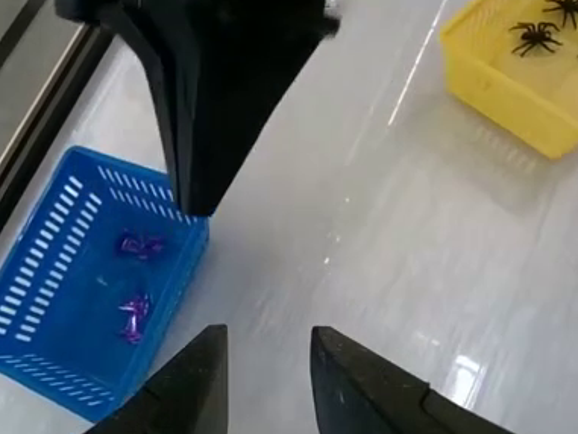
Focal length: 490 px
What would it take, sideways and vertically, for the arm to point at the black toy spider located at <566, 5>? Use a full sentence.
The gripper is lined up with the black toy spider located at <566, 5> once it moves 23.3 cm to the right and 10.9 cm up.
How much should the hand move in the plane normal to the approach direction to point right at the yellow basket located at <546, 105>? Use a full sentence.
You point straight at the yellow basket located at <546, 105> after moving 17.2 cm to the right and 4.4 cm up.
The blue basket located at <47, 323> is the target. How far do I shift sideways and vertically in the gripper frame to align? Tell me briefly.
You'd move 13.9 cm to the left and 10.7 cm down.
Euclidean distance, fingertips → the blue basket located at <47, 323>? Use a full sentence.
The blue basket located at <47, 323> sits 28.0 cm from the gripper's fingertips.
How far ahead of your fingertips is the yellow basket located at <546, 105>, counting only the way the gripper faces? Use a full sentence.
The remaining forward travel before the fingers are even with the yellow basket located at <546, 105> is 19.4 cm.
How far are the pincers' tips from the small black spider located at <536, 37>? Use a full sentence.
The straight-line distance between the gripper tips and the small black spider located at <536, 37> is 36.4 cm.
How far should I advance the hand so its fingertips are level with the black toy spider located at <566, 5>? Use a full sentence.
The forward offset of the black toy spider located at <566, 5> from the gripper's fingertips along the gripper's axis is 29.4 cm.
